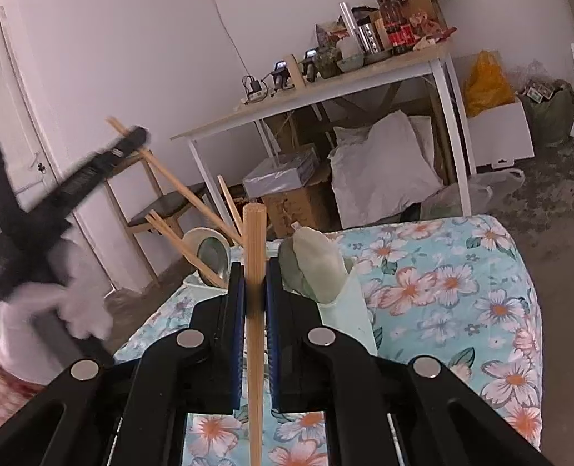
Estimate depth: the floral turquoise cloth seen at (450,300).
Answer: 1.2 ft
